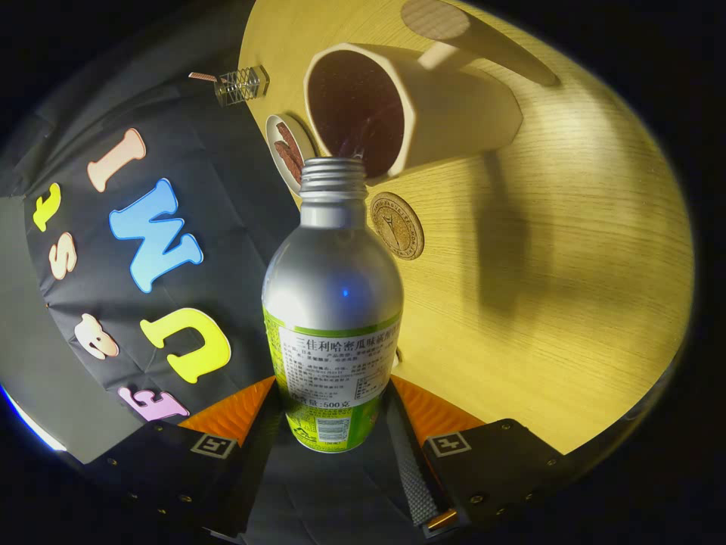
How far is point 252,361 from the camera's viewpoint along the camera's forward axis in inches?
30.24

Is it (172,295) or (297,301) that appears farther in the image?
(172,295)

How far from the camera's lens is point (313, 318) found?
8.5 cm

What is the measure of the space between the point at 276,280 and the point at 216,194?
29.97 inches

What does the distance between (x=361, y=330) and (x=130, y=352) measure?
1072 mm

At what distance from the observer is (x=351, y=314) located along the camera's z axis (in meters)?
0.09

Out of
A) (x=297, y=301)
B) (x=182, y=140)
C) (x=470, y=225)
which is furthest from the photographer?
(x=182, y=140)

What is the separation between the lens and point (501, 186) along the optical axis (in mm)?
181

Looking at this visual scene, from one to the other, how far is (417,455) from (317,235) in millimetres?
104

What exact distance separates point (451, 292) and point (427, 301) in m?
0.06

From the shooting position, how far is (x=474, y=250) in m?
0.25

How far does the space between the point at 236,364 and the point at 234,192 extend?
68.2cm

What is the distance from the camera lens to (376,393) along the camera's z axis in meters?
0.11

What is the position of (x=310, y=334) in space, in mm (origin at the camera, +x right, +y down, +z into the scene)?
(-19, 26, 87)

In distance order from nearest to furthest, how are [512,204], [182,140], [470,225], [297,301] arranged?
[297,301] < [512,204] < [470,225] < [182,140]

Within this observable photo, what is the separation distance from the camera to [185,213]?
62.4 cm

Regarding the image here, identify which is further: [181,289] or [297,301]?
[181,289]

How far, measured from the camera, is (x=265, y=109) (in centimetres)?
45.6

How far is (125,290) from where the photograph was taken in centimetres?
56.7

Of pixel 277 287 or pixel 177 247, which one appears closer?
pixel 277 287

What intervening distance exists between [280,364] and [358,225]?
78 mm

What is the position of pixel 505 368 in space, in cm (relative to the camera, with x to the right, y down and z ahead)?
(20.9, 15.2, 28.8)

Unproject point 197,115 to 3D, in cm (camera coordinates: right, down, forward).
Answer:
(-55.3, -65.7, 55.0)
